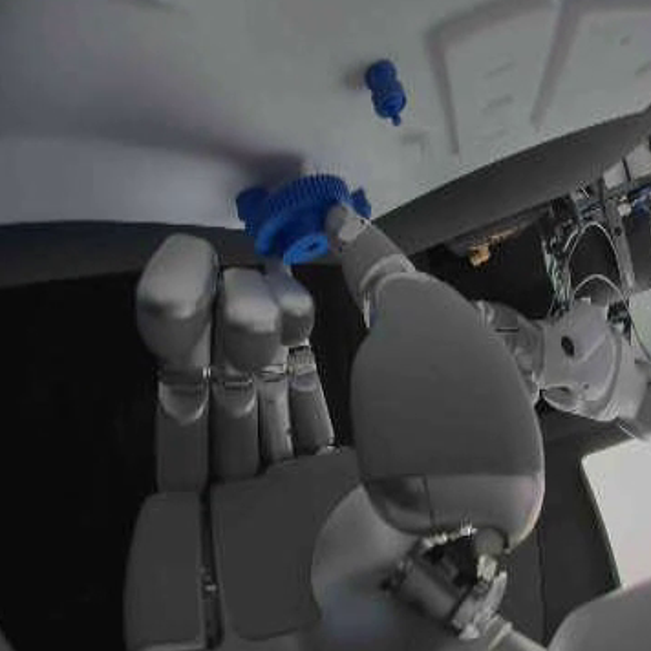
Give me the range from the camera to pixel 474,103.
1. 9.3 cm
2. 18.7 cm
1.

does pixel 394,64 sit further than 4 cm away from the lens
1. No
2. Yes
2.

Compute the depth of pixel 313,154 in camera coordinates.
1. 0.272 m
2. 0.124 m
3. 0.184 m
2.

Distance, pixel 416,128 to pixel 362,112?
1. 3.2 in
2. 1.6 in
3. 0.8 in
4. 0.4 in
2.

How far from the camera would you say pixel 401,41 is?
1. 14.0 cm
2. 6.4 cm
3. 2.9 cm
2.

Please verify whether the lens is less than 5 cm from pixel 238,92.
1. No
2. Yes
1.

